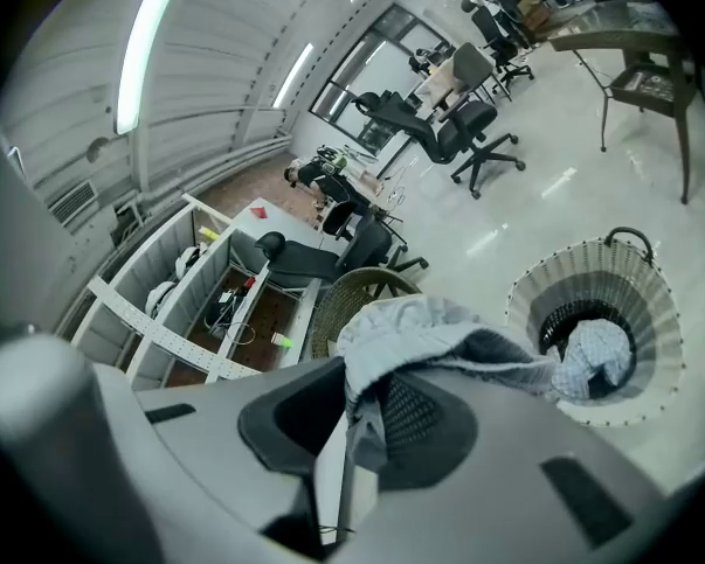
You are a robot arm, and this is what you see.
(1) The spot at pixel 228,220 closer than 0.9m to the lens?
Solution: No
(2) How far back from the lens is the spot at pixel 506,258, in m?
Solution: 0.735m
